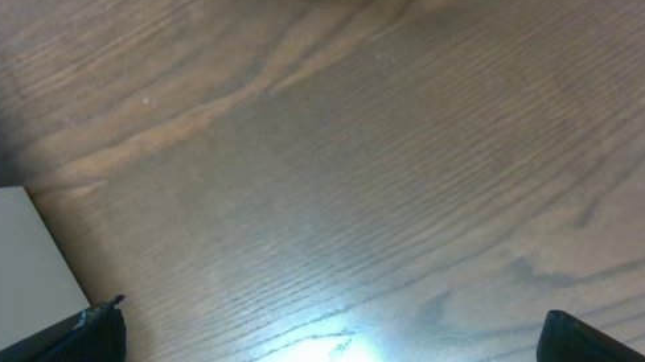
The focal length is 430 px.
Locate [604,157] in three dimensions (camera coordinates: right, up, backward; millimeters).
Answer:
(193, 16, -289)

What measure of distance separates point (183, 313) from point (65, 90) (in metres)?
0.186

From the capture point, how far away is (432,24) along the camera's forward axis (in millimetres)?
294

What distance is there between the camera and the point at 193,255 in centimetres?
31.4

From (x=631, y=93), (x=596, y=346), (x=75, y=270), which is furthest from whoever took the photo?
(x=75, y=270)

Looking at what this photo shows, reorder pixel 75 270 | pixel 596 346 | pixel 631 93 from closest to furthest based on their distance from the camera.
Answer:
pixel 596 346 → pixel 631 93 → pixel 75 270

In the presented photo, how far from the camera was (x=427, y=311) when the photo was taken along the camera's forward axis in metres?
0.303

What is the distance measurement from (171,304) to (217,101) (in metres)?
0.153

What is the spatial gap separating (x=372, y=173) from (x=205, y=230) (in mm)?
127

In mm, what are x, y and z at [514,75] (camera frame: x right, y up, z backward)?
(131, 72, -291)

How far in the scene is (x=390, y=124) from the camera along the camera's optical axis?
11.77 inches

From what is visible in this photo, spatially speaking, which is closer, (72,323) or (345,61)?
(72,323)

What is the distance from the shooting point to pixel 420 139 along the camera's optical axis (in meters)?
0.298

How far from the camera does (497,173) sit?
0.968 ft

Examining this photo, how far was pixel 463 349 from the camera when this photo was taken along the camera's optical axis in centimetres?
30.2

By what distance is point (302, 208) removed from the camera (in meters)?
0.306

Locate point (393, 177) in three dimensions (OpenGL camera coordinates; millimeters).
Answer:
(49, 2, -300)

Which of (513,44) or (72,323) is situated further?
(513,44)

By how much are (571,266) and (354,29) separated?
0.731ft

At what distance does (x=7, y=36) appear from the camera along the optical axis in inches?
12.48

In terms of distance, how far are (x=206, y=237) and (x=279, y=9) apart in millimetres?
170

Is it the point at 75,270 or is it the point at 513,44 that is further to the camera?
the point at 75,270

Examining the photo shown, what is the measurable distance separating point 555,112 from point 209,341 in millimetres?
295
